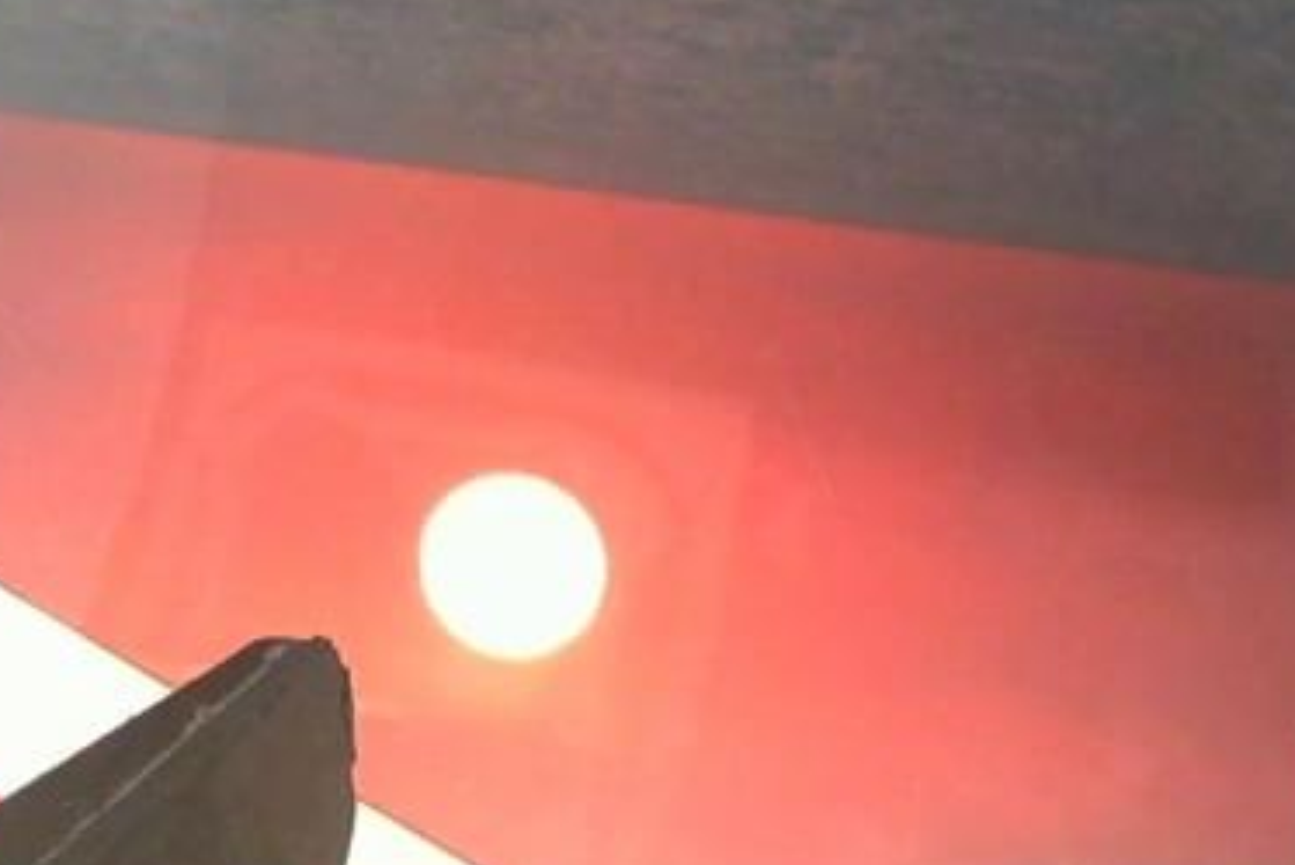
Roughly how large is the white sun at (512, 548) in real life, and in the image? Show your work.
True size ≈ 2.4 cm
Opposite edges: (512, 474), (512, 661)
Apparent size = 661 − 474 = 187 px
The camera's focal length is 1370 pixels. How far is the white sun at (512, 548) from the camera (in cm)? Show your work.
Distance = focal length × true size ÷ apparent size = 1370 × 2.4 ÷ 187 = 17.6 cm
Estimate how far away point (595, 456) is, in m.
0.177
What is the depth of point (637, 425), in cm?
17.6
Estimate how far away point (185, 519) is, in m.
0.188
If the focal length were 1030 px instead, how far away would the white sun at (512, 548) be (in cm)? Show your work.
Distance = focal length × true size ÷ apparent size = 1030 × 2.4 ÷ 187 = 13.2 cm
